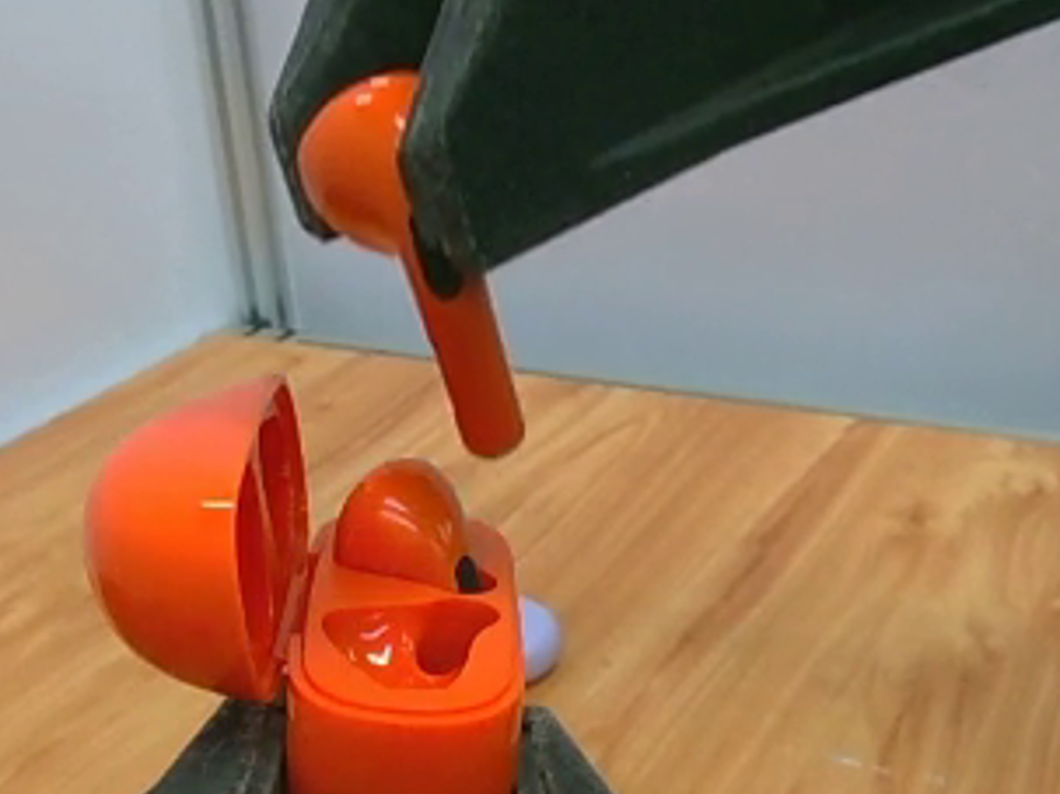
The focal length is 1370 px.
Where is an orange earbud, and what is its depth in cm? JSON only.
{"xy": [351, 152], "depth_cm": 11.1}
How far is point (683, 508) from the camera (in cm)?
66.2
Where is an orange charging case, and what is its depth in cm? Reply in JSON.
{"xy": [397, 676], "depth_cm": 11.3}
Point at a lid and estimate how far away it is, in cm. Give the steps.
Pixel: (201, 494)
Edges: (195, 403), (195, 683)
Size in pixels = 683 - 403 = 280 px
True size: about 2.5 cm
Distance = focal length * true size / size in pixels = 1370 * 2.5 / 280 = 12.2 cm
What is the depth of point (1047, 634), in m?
0.536
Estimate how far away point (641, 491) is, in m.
0.683
